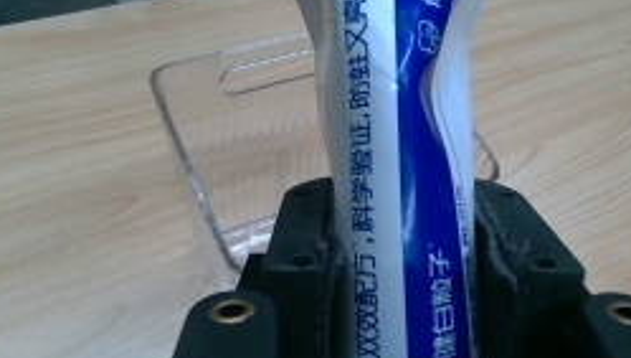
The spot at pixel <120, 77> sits 0.370 metres from the camera.
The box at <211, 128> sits 0.253 metres from the camera.
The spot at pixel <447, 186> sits 0.083 metres from the camera.
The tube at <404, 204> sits 0.082 metres from the camera.
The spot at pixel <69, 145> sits 0.331 metres from the camera.
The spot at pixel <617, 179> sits 0.354 metres from the camera.
